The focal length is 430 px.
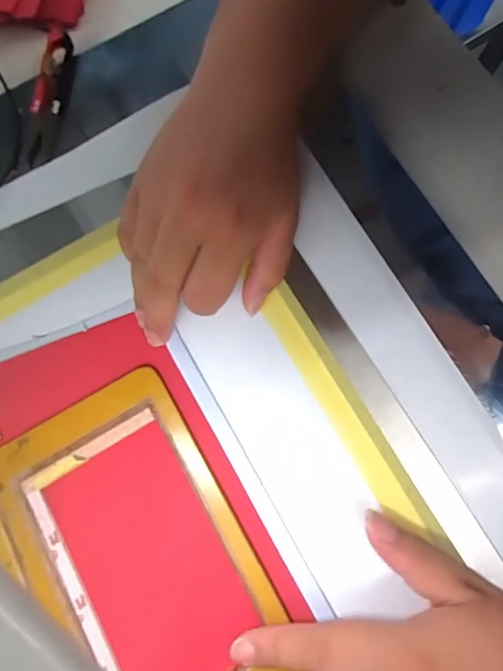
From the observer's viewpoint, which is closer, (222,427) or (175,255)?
(175,255)

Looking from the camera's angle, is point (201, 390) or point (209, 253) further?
point (201, 390)

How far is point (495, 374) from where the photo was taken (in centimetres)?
38.4

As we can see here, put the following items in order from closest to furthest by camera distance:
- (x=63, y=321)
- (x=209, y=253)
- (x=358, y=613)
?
1. (x=209, y=253)
2. (x=358, y=613)
3. (x=63, y=321)

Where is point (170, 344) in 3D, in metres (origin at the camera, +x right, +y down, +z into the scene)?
(-0.052, 0.005, 0.278)

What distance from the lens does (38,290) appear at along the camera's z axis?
29.0 cm

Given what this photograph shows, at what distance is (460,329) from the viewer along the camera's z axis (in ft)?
1.445

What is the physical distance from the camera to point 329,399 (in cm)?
27.4

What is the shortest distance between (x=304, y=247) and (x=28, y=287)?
0.187 m

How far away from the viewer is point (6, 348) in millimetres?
284

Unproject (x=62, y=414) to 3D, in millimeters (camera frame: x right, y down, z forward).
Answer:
(-117, 48, 272)

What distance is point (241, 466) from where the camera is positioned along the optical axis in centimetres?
27.1

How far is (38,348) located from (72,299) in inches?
1.50

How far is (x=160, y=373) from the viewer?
27.7cm

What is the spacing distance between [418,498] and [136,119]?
0.317 m

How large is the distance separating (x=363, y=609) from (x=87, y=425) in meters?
0.193

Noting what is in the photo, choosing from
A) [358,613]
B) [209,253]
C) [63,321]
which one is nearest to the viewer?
[209,253]

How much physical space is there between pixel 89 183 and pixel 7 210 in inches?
2.34

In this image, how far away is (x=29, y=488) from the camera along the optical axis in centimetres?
26.6

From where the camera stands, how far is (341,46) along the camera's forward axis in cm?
33.0

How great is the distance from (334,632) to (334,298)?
187mm

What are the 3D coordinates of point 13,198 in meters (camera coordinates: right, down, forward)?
(-0.167, -0.097, 0.302)
